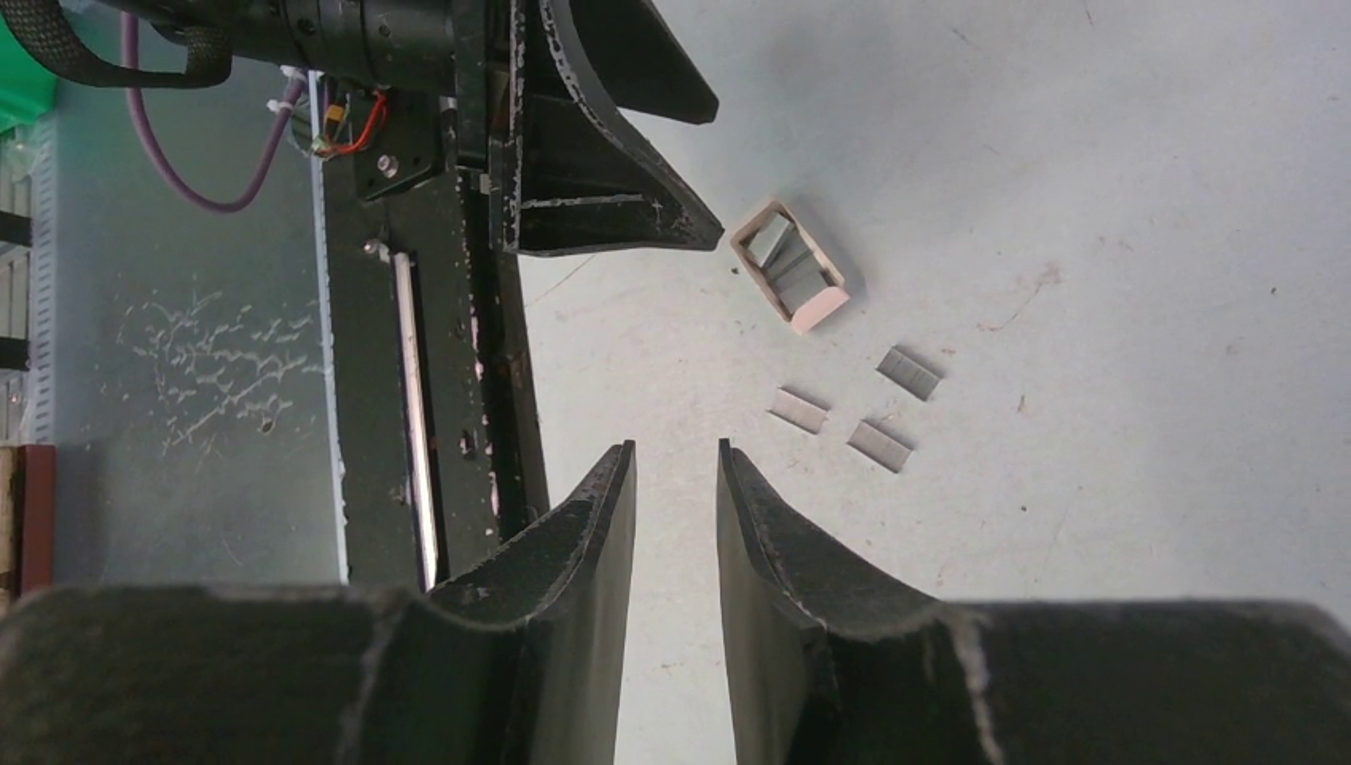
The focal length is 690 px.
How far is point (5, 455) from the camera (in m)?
0.548
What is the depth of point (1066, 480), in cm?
28.1
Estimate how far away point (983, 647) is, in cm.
3.2
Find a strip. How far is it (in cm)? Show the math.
Location: (880, 447)
Endpoints: (854, 431), (904, 462)
Size in the image = sqrt((904 - 854)**2 + (462 - 431)**2) = 59 px
Actual size ~ 2.6 cm
Distance from the camera = focal length * actual size / size in the image = 690 * 2.6 / 59 = 30.4 cm
